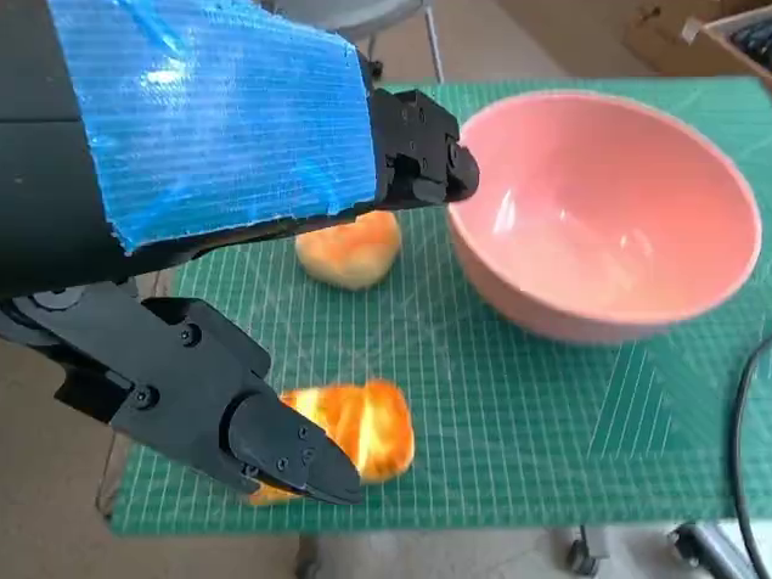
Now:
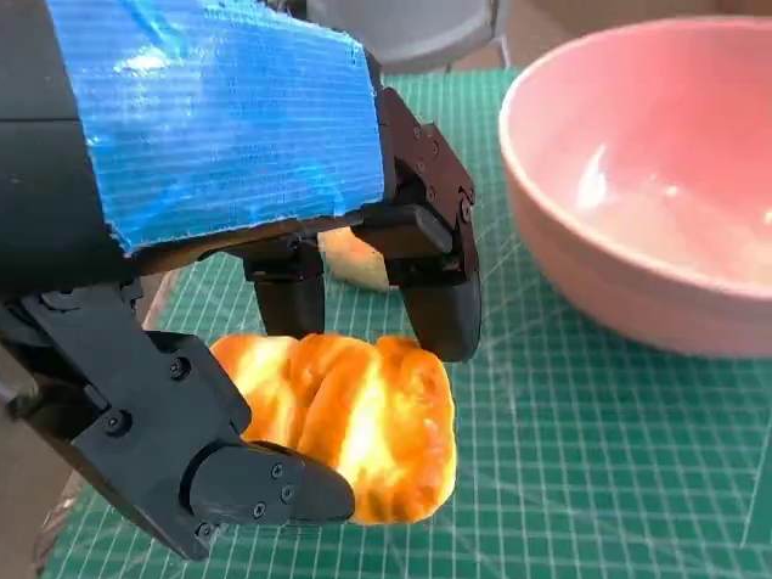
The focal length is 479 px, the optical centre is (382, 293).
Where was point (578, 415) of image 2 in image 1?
[492, 380]
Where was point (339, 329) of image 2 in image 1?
[317, 323]
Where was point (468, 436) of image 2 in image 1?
[420, 398]
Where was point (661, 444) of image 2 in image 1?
[545, 398]
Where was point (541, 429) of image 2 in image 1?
[468, 391]
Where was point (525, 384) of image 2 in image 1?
[458, 360]
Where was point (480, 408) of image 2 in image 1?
[427, 378]
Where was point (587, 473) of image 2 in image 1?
[498, 419]
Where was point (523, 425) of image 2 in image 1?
[456, 389]
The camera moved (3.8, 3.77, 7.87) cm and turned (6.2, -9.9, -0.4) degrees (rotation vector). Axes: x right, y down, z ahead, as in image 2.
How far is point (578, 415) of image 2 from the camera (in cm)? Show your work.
Match in image 1: (492, 380)
Lens distortion: small
Corrected for the turn = (492, 380) rotated by (-6.2, 9.9, 0.4) degrees = (587, 443)
Parallax in y = 443 − 415 = 28 px
Pixels from centre = 443 − 293 = 150 px
Depth = (focal length × move down − pixels from centre × move ahead) / parallax = (479 × 3.77 − 150 × 7.87) / 28 = (1805.83 − 1180.5) / 28 = 625.33 / 28 = 22.3 cm
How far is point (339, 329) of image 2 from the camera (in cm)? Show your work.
Match in image 1: (317, 323)
Lens distortion: small
Corrected for the turn = (317, 323) rotated by (-6.2, 9.9, 0.4) degrees = (400, 375)
Parallax in x = 400 − 339 = 61 px
Pixels from centre = 400 − 382 = 18 px
Depth = (focal length × move right − pixels from centre × move ahead) / parallax = (479 × 3.8 − 18 × 7.87) / 61 = (1820.2 − 141.66) / 61 = 1678.54 / 61 = 27.5 cm
